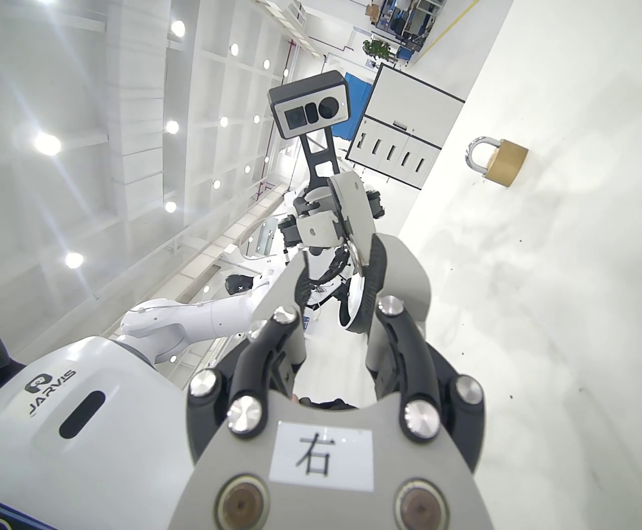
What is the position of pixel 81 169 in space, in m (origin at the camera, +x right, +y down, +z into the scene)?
(-2.776, -0.945, 2.558)

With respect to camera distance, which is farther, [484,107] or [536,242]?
[484,107]

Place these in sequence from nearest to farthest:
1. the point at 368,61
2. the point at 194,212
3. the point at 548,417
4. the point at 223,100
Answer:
the point at 548,417 → the point at 223,100 → the point at 194,212 → the point at 368,61

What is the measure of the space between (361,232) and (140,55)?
3.958m

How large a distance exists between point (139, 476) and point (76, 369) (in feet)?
0.594

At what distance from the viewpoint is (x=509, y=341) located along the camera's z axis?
197 millimetres

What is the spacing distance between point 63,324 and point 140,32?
12.304ft

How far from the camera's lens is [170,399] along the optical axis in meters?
0.373

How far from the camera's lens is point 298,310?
94 millimetres

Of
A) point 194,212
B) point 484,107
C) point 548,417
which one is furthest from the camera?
point 194,212

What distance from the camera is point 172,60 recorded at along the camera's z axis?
300.9 centimetres

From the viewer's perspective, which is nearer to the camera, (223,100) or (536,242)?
(536,242)

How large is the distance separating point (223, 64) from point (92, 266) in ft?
12.107

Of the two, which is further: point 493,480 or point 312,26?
point 312,26

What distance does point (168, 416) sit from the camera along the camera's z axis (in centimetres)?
35.0

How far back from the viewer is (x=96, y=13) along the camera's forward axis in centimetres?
200.5

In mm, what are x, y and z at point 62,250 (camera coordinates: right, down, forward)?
(-3120, -3, 2654)

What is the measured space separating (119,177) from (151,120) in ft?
2.876

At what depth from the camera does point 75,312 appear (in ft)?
9.846

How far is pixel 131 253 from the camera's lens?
11.707ft

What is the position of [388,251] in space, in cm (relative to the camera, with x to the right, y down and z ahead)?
(3.0, 0.0, 10.6)

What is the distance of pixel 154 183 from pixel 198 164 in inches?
36.89

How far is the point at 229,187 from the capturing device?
5.312 metres
